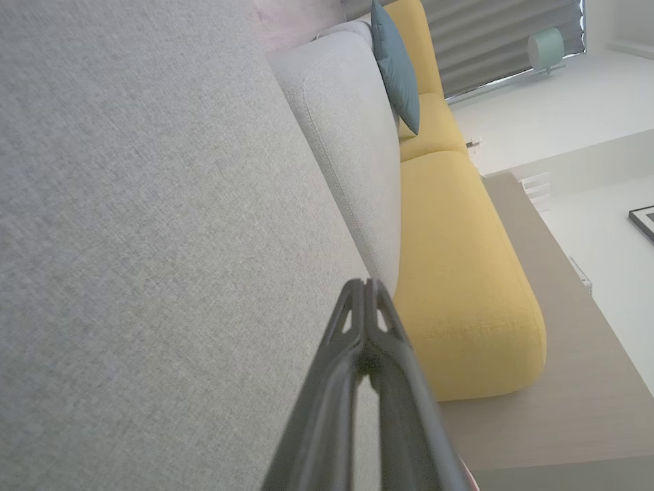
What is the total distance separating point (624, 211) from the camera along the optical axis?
157.2 cm

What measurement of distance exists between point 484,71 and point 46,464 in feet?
13.158

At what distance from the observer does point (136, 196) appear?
0.558ft

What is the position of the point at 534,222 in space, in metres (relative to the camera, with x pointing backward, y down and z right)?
(-1.387, -0.104, 0.918)

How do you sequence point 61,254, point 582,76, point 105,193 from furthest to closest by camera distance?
point 582,76, point 105,193, point 61,254

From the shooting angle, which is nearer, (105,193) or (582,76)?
(105,193)

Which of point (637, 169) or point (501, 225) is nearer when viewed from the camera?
point (501, 225)

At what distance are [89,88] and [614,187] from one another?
238.5cm

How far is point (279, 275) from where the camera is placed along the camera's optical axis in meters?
0.259

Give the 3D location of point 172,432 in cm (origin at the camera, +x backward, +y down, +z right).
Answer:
(-15.7, 8.7, -7.2)

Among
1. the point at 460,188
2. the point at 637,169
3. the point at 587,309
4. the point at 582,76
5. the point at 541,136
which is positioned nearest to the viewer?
the point at 587,309

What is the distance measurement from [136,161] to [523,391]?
103.4cm

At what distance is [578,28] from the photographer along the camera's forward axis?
9.544 ft

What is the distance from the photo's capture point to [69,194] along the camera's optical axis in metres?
0.143

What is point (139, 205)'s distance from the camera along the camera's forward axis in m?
0.170

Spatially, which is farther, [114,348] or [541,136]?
[541,136]

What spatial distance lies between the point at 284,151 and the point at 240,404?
228 millimetres

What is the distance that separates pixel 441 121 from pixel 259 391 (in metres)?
2.043

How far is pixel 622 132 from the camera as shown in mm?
1643

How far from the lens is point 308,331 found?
0.275 m

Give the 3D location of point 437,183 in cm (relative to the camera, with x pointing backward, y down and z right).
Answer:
(-134.3, -25.7, 45.6)

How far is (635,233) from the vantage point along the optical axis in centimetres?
143.4

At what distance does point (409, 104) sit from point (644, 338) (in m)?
1.415
